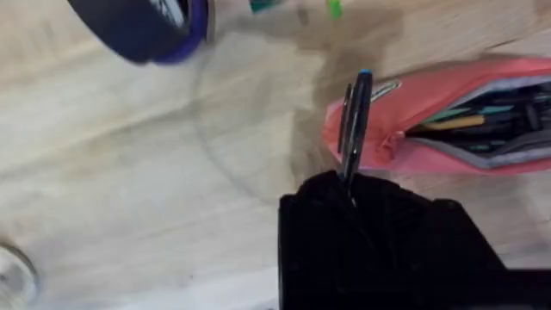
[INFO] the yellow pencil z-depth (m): 0.316
